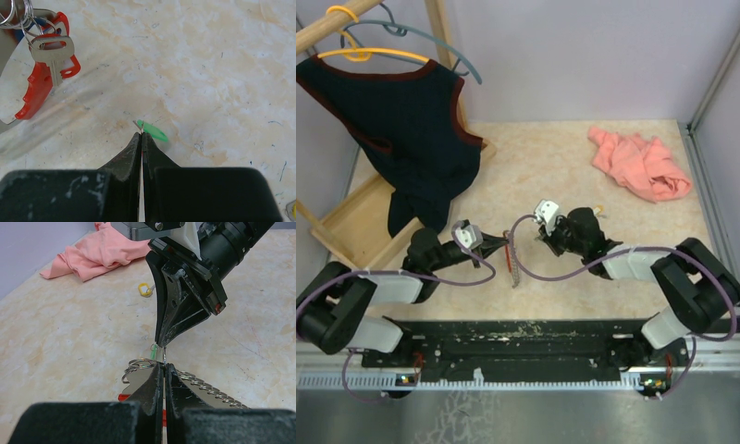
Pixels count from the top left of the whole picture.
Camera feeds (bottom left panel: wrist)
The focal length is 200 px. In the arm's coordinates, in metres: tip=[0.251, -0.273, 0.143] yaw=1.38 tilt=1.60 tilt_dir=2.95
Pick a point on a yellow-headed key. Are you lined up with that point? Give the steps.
Yellow-headed key: pixel (145, 289)
Where the gripper would land, going straight down: (186, 427)
Offset right in the picture ≈ -0.069 m
Offset up in the picture ≈ 0.296 m
Picture right, in the arm's axes = (cos(yaw), sin(yaw)) = (cos(1.38), sin(1.38)) = (0.190, 0.982)
Picture up, in the arm's axes = (-sin(yaw), cos(yaw)) = (-0.982, 0.190)
Move = offset right * picture right + offset up * picture up = -0.069 * (0.190, 0.982) + 0.296 * (-0.982, 0.190) = (-0.304, -0.012) m
Goal = tip + move = (0.251, -0.273) + (-0.304, -0.012) = (-0.053, -0.285) m
Length of the move = sqrt((-0.304)^2 + (-0.012)^2) = 0.304 m
Lined up (within 0.02 m)? 0.304 >= 0.02, so no
